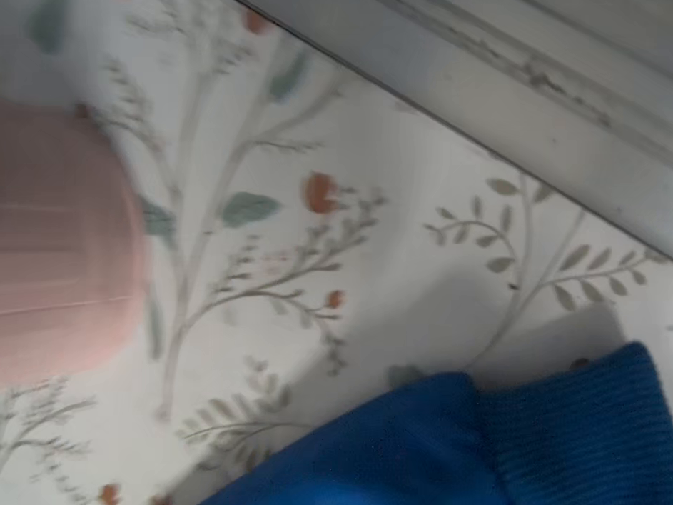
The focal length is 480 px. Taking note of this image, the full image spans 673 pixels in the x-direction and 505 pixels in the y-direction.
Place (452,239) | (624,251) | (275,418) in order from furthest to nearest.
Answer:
(275,418) → (452,239) → (624,251)

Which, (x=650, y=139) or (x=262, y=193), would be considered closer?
(x=650, y=139)

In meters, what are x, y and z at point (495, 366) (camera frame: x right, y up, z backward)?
(0.046, -0.031, -0.130)

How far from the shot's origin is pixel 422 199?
0.141 meters

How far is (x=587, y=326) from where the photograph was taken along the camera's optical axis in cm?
11.8

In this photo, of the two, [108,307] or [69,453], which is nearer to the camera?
[108,307]

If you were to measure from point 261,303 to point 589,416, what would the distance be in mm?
107

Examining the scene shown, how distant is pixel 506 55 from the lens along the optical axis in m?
0.136

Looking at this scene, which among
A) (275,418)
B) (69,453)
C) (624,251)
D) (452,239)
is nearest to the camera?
(624,251)

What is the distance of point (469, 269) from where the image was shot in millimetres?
134

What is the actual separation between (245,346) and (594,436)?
0.373 ft

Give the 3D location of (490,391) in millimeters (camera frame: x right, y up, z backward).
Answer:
(44, -37, -128)

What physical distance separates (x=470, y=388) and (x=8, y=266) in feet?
0.417

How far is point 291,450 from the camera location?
0.150 m

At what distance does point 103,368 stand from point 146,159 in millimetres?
76

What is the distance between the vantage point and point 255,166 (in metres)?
0.167

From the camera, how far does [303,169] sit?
159mm

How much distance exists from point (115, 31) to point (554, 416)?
18.6 centimetres

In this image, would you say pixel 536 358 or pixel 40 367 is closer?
pixel 536 358

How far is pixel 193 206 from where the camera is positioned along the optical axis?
0.178 metres

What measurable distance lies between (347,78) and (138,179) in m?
0.084

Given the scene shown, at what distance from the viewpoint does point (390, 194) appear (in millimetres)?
146

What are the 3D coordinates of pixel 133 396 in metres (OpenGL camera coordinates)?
(-0.073, -0.051, -0.193)
